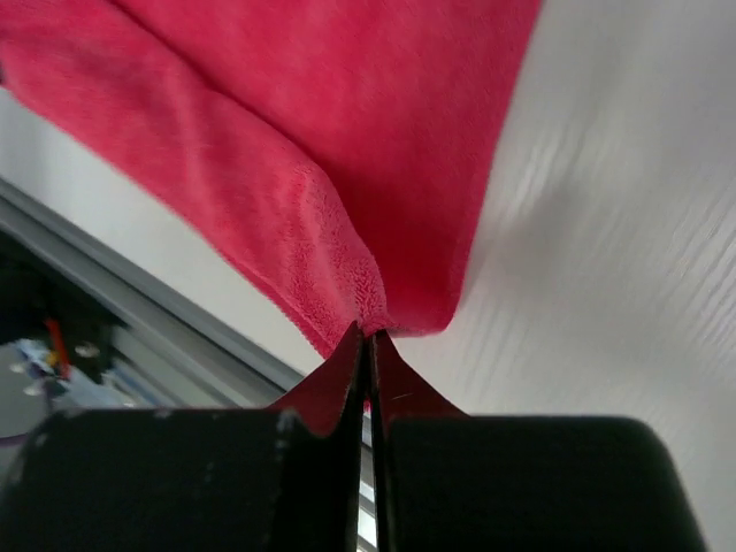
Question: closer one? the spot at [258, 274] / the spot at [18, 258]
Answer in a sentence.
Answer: Between the spot at [258, 274] and the spot at [18, 258], the one more in the foreground is the spot at [258, 274].

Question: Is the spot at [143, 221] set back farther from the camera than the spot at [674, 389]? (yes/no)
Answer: Yes

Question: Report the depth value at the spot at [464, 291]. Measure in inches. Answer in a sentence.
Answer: In camera coordinates, the spot at [464, 291] has a depth of 7.9 in.

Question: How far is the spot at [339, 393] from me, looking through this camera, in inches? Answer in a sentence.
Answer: The distance between the lens and the spot at [339, 393] is 3.5 in.

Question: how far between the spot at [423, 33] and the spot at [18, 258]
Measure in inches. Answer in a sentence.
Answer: The 3D distance between the spot at [423, 33] and the spot at [18, 258] comes to 15.9 in.

